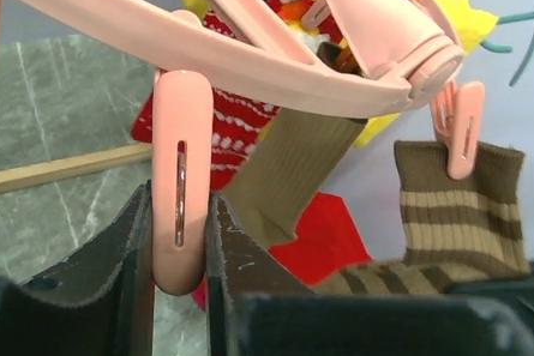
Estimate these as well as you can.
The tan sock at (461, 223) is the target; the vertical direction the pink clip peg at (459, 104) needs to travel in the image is down.
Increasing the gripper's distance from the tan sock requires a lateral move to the left.
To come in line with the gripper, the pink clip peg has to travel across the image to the left.
